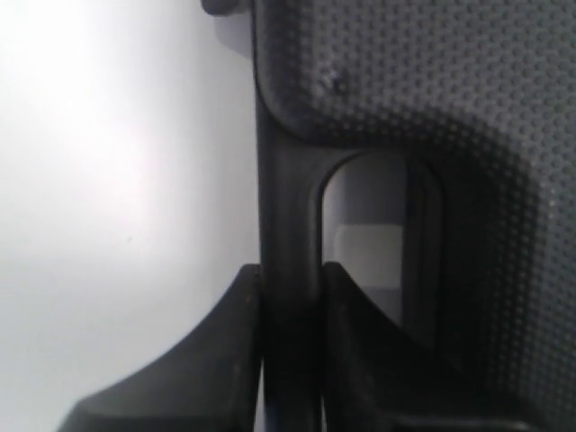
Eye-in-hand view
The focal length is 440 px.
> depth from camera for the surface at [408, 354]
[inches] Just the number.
2.9
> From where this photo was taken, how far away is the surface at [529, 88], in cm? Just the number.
7.0
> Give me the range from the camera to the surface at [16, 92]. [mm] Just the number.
121
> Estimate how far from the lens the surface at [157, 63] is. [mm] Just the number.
120
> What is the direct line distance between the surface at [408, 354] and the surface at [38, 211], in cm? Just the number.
10.9
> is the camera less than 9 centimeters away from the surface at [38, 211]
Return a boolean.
false
